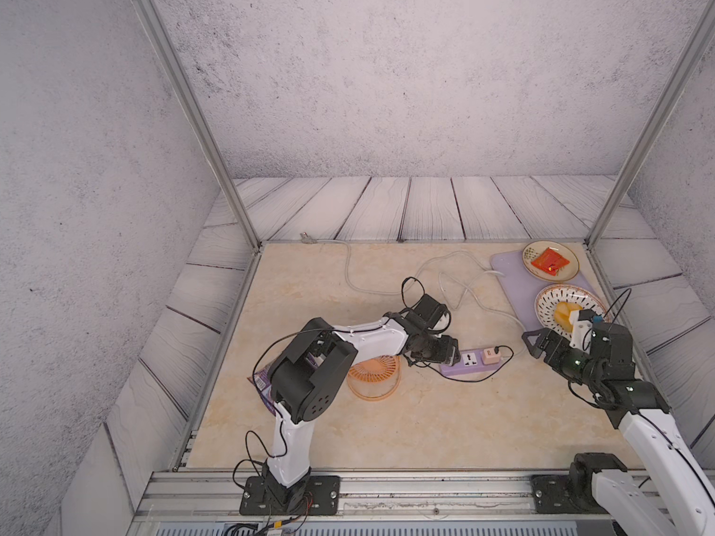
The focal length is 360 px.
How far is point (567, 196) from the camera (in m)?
1.13
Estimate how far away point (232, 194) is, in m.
1.09
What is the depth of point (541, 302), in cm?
104.2
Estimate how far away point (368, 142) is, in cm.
99.1
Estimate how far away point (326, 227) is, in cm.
123.5
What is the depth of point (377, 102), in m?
0.92
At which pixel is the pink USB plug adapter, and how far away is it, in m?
(488, 354), 0.879 m
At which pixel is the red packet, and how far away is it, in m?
(551, 260), 1.143 m
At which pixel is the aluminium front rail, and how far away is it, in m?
(367, 495), 0.758 m
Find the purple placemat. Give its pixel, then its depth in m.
(521, 288), 1.093 m
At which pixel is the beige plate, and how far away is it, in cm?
(566, 272), 113.4 cm
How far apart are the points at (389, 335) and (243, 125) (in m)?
0.72
